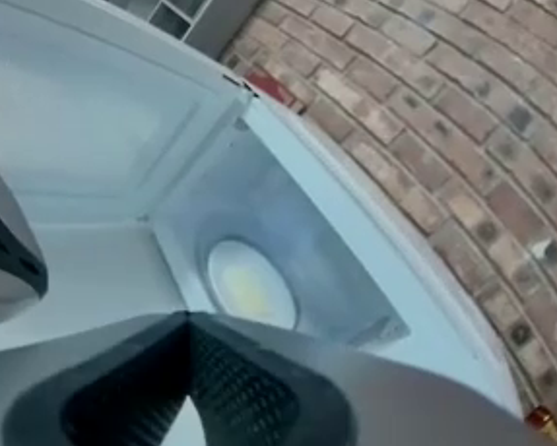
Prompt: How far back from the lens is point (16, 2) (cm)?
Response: Around 9.3 cm.

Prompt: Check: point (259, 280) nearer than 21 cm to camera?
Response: No

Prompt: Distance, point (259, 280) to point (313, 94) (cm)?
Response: It comes to 41.8 cm.

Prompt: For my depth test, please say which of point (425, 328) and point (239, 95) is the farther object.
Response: It would be point (239, 95).

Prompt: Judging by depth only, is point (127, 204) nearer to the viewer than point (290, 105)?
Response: Yes

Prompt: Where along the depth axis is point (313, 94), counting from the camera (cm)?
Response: 61.6 cm, roughly.

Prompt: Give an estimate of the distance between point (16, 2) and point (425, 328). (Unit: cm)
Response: Best guess: 35.9 cm.

